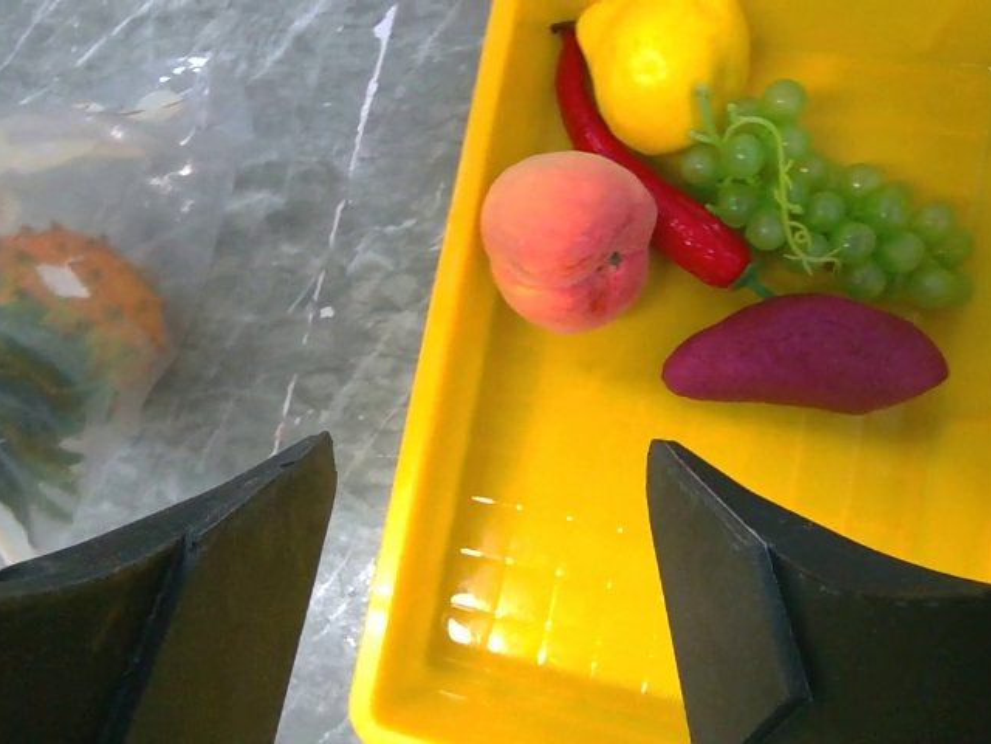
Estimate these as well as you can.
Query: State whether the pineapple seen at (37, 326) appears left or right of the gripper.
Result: left
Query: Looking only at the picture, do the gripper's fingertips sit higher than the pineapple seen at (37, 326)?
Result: no
